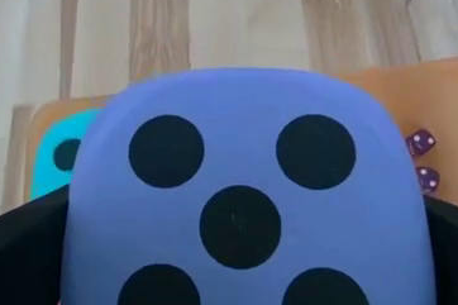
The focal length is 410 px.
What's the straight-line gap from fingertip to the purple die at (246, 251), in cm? approximately 2.9 cm
